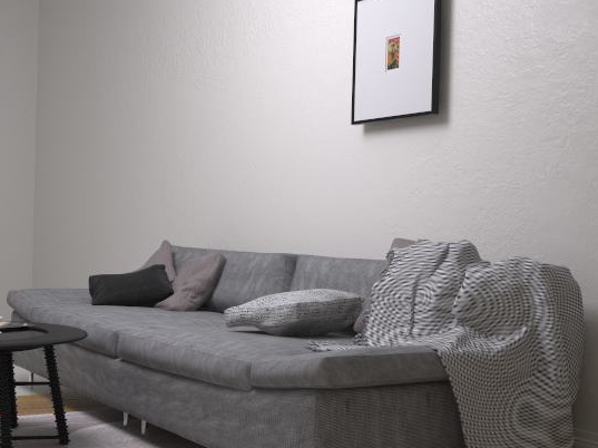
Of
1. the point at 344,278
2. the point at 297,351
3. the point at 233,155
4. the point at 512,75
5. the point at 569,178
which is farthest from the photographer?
the point at 233,155

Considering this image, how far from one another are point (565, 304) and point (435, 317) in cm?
44

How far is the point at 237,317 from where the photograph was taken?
12.3 feet

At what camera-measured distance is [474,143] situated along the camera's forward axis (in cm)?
394

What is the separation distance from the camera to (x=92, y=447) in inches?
146

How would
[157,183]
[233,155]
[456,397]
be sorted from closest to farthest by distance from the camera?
[456,397] < [233,155] < [157,183]

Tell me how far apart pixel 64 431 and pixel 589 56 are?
93.1 inches

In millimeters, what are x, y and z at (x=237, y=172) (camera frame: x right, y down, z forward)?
(-346, -291, 5564)

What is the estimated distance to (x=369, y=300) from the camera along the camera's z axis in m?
3.62

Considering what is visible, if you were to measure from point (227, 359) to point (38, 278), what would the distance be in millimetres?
5639

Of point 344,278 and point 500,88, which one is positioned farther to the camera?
point 344,278

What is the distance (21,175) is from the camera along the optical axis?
8580 mm

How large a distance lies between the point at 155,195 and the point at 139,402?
9.38 ft

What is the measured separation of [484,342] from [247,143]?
104 inches

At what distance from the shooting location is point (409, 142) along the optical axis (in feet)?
14.1

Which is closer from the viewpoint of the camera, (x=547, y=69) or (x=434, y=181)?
(x=547, y=69)

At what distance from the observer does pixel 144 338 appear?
12.5 feet

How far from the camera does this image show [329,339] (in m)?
3.63

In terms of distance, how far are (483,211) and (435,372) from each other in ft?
3.61

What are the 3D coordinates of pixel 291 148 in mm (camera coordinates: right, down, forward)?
(-41, -387, 5094)

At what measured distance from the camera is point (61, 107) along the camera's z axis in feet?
26.5

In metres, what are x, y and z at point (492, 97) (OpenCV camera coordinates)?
(0.75, -0.49, 3.86)

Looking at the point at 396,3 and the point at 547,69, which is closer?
the point at 547,69
